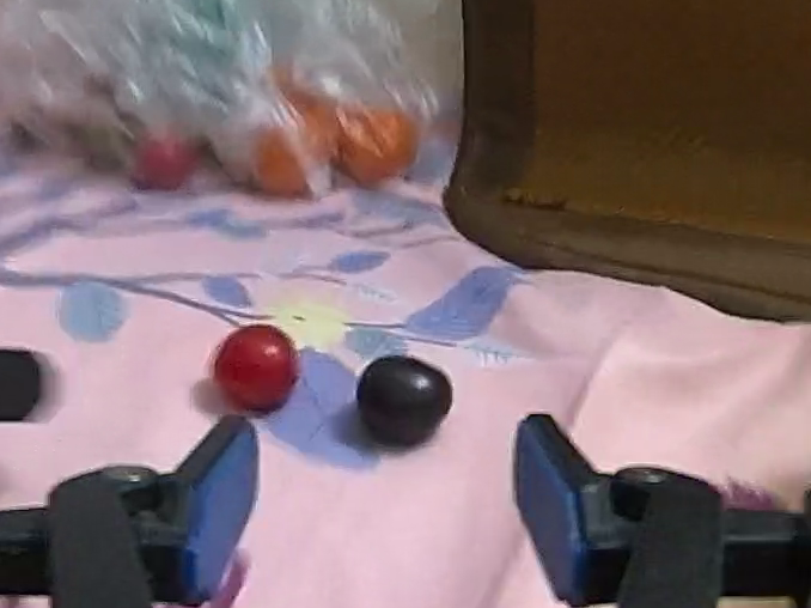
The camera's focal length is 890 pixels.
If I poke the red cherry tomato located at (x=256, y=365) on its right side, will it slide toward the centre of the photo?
no
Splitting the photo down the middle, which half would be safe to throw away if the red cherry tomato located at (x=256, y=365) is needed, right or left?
right
